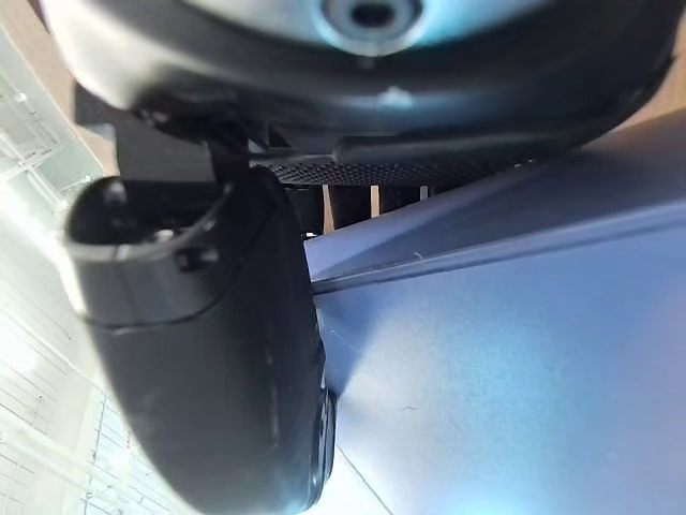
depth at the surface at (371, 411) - 10 centimetres
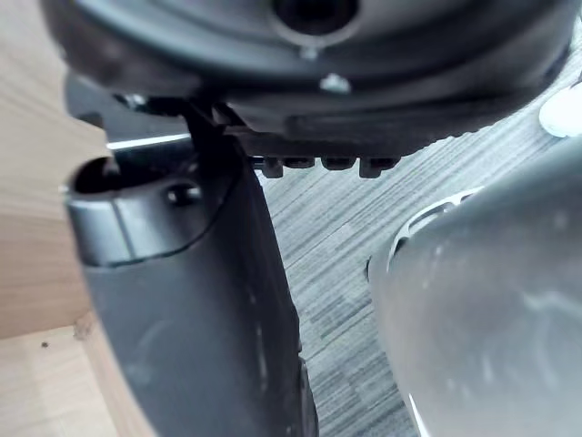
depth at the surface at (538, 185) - 9 centimetres
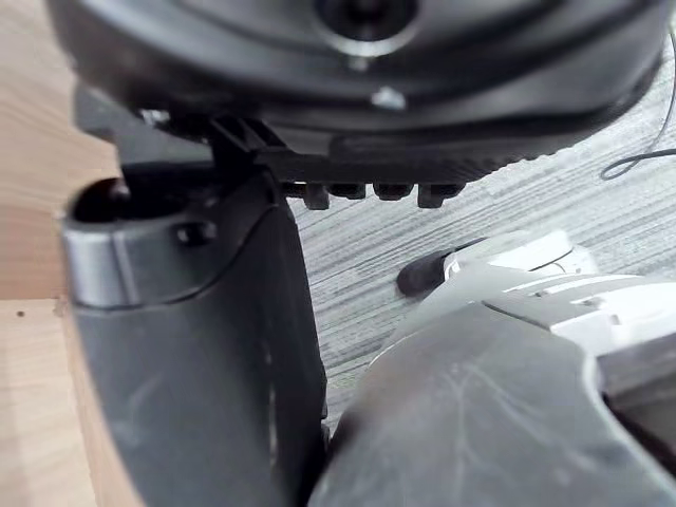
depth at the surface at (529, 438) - 6 centimetres
